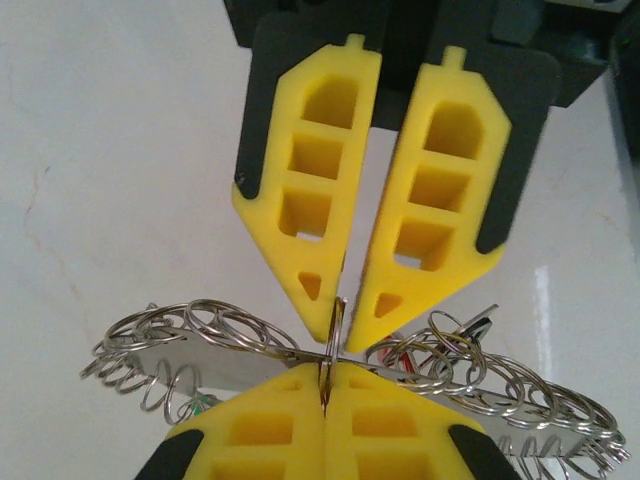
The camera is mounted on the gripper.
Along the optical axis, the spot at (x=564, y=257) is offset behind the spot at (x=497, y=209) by 19.0 cm.
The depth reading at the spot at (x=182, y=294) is 28.6 cm.
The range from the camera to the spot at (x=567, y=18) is 9.3 cm.
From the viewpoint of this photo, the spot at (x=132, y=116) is 37.3 cm away.
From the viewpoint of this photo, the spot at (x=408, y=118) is 7.8 cm away.
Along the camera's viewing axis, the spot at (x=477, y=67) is 7.6 cm out.
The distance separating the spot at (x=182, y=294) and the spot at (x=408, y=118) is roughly 24.8 cm.
